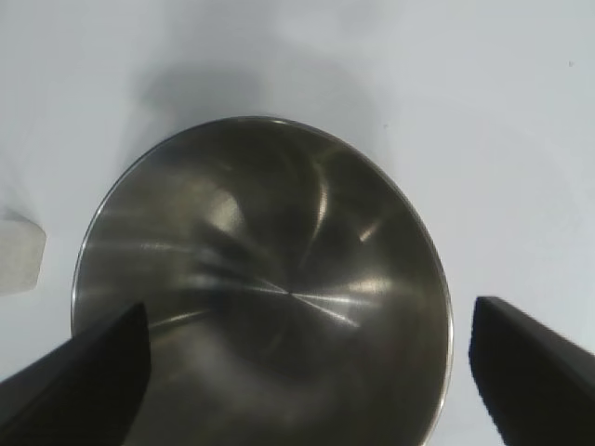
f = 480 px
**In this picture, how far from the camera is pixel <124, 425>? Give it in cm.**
10.8

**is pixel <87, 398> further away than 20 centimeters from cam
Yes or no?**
no

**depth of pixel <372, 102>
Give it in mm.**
329

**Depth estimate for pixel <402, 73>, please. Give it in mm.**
327

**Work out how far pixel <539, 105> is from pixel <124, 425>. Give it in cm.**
29.7

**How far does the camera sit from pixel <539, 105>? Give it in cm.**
30.4

